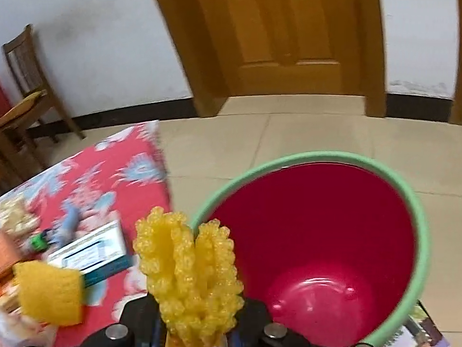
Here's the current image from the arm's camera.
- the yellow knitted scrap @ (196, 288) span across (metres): 0.03
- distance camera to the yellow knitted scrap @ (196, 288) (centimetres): 9
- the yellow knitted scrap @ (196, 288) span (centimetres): 5
